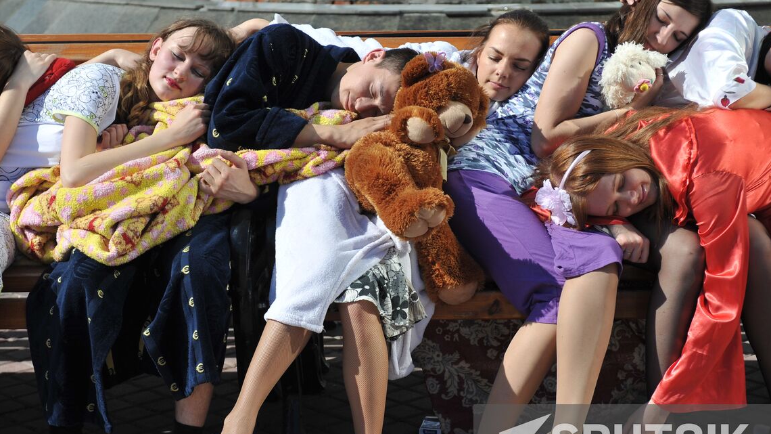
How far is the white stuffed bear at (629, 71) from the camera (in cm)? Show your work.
Edge pixels: (648, 49), (607, 107)
Physical size ≈ 24.7 cm
Size in pixels = sqrt((648 - 607)^2 + (107 - 49)^2) = 71 px
Focal length ≈ 1040 px
Depth = focal length * physical size / size in pixels = 1040 * 24.7 / 71 = 361.8 cm
